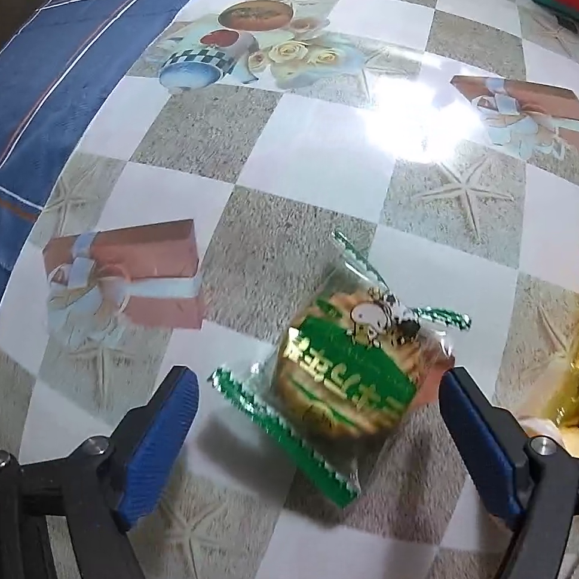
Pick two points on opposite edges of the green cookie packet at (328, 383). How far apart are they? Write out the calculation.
Actual span ≈ 6.4 cm
Endpoints: (278, 442), (399, 301)
Span in the image = √((399 - 278)² + (442 - 301)²) = 186 px
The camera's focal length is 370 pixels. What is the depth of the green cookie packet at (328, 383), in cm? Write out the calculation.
Distance = focal length × actual span / span in the image = 370 × 6.4 / 186 = 12.7 cm
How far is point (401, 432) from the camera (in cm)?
12.9
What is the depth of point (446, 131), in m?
0.168
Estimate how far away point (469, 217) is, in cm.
15.4
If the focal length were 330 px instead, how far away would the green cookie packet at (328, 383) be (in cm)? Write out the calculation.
Distance = focal length × actual span / span in the image = 330 × 6.4 / 186 = 11.4 cm
